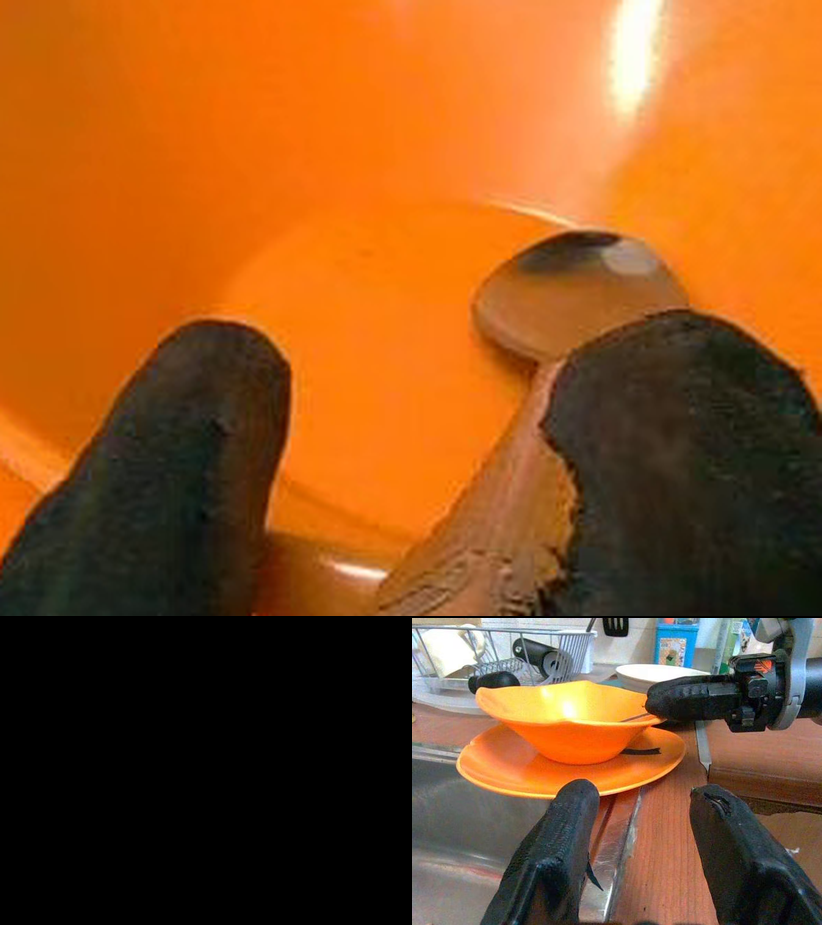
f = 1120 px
Question: Give the depth of the spot at pixel (765, 294) relative to the camera. Report lengths in centimetres.
Answer: 20.2

Question: Give the depth of the metal spoon located at (557, 288) relative to the camera. Report lengths in centimetres.
Answer: 20.4

Question: Give the depth of the spot at pixel (656, 260) relative to the camera. Report lengths in centimetres.
Answer: 20.8

Question: Give the depth of the spot at pixel (676, 64) relative to the camera. Report lengths in centimetres.
Answer: 22.4

Question: Give the depth of the spot at pixel (523, 475) relative to the camera. Report lengths in centimetres.
Answer: 9.6

Question: Give the depth of the spot at pixel (23, 1) relative to the camera. Report lengths in centimetres.
Answer: 18.4

Question: From the camera, how far is the spot at pixel (336, 250), in centimetres?
Answer: 21.8

Question: Q: distance between the metal spoon located at (557, 288) and the spot at pixel (336, 250), in centimetres?
Answer: 4.4

